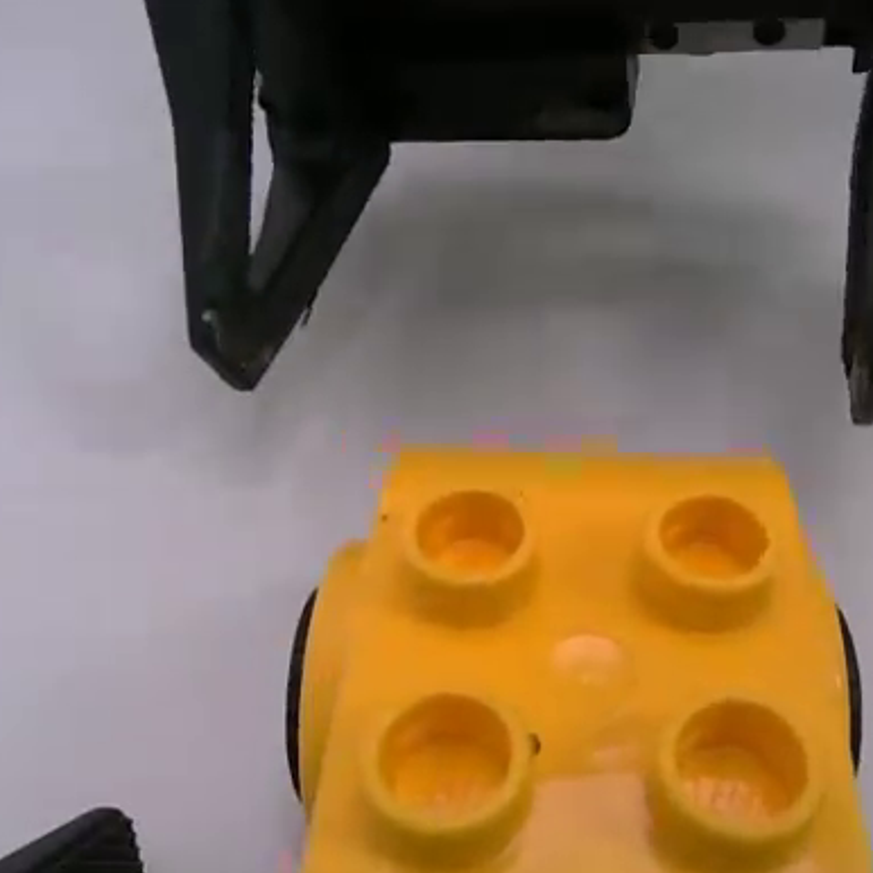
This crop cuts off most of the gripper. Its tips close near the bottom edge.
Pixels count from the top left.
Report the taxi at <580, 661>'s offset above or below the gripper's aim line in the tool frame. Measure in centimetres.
2.8 centimeters up

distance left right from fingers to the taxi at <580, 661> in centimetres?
0.1 centimeters right

